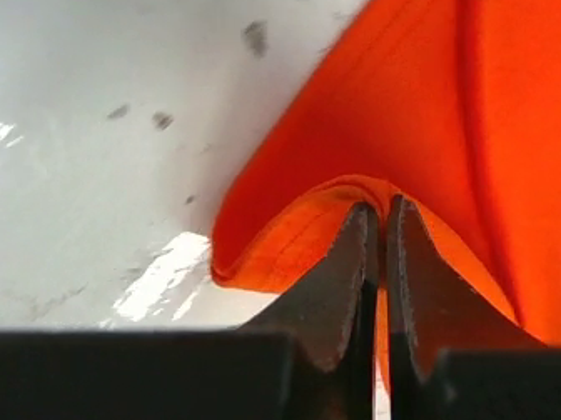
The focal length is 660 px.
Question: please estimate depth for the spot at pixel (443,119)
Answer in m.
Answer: approx. 0.220 metres

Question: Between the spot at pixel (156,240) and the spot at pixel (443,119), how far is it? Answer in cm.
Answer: approx. 10.1 centimetres

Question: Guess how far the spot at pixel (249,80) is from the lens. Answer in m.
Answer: approx. 0.186 metres

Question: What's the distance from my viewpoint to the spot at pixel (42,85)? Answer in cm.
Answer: approx. 16.3 centimetres

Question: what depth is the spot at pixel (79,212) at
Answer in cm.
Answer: approx. 18.5 centimetres

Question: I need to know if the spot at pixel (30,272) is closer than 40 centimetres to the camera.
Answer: yes

